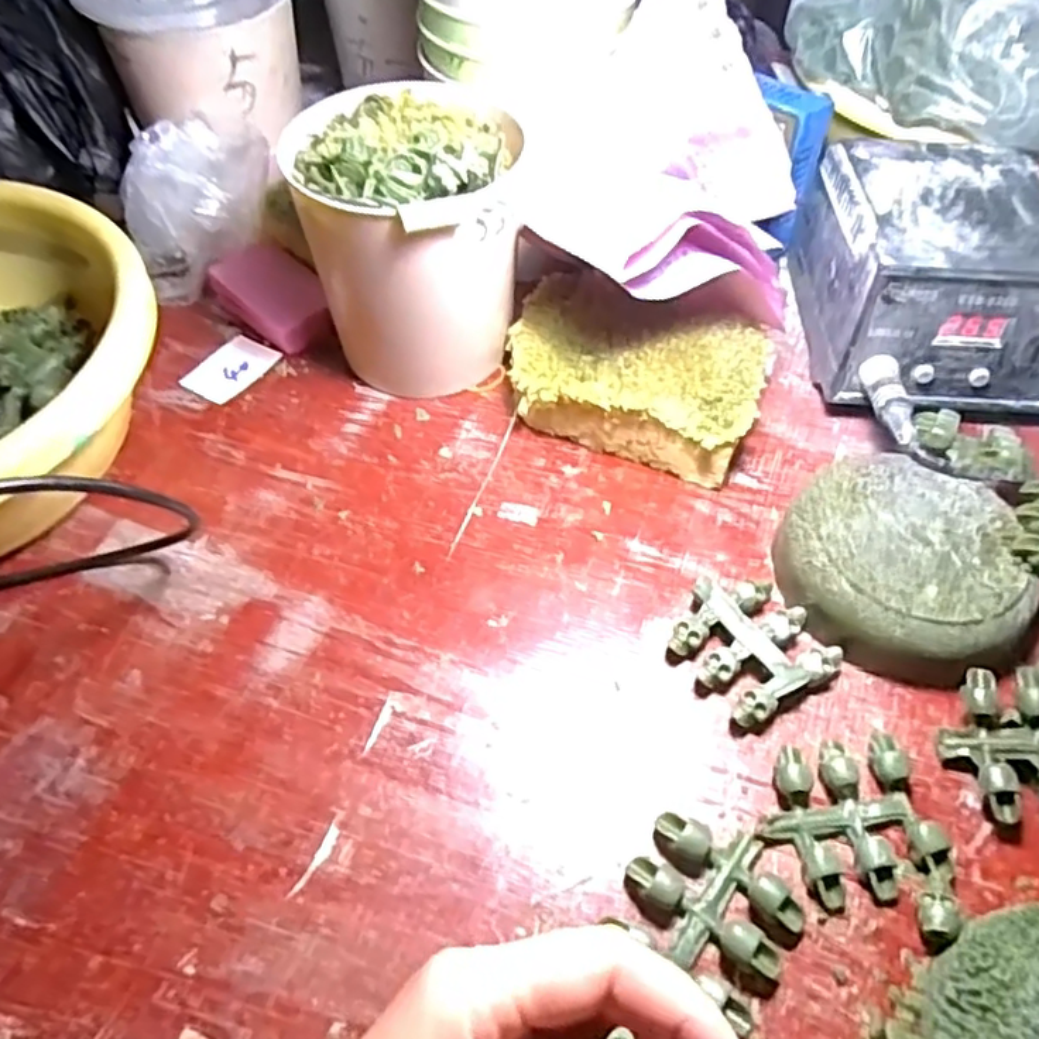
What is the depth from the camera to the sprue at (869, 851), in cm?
29.9
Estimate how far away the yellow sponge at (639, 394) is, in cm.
42.9
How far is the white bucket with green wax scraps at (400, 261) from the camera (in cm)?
42.1
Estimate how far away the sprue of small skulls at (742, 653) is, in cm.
34.8
